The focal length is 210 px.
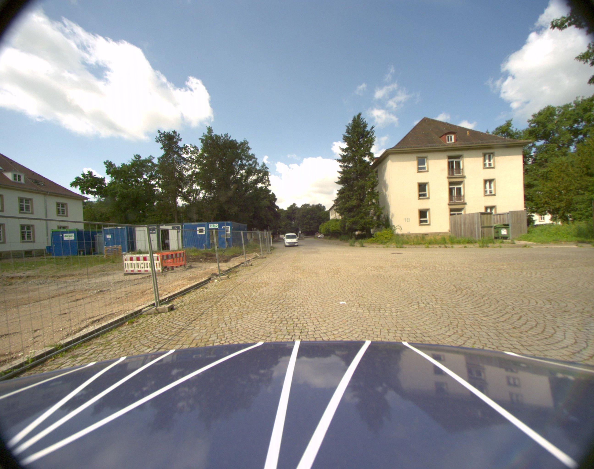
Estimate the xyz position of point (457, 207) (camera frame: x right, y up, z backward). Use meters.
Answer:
(20.78, 3.83, -27.24)

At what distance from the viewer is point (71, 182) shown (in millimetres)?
51726

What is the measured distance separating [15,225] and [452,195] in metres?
60.0

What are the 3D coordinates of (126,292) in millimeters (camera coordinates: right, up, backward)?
(-6798, -2213, -8264)

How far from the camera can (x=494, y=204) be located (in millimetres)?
27078

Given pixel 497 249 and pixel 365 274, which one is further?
pixel 497 249

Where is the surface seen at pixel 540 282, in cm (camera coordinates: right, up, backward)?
(699, -133, -603)

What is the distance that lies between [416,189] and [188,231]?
27.8m

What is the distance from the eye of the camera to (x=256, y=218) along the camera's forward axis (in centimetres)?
6679

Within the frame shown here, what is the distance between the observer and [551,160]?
112ft

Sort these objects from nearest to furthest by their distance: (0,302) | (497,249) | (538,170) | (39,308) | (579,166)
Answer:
(39,308) → (0,302) → (497,249) → (579,166) → (538,170)

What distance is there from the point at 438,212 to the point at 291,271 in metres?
26.2

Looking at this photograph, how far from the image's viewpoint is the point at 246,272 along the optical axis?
1035cm

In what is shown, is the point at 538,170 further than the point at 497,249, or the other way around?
the point at 538,170

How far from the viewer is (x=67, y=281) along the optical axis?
37.9 ft

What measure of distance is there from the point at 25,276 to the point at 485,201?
44189 mm

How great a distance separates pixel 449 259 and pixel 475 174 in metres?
24.0

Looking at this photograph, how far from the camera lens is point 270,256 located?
1699 centimetres

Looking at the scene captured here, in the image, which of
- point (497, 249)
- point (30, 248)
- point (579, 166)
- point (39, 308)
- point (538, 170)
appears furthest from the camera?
point (538, 170)

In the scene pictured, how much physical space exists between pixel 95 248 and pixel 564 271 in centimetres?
3501

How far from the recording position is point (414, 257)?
12.2 meters

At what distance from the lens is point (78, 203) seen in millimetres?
35385

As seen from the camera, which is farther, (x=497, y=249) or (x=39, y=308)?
(x=497, y=249)
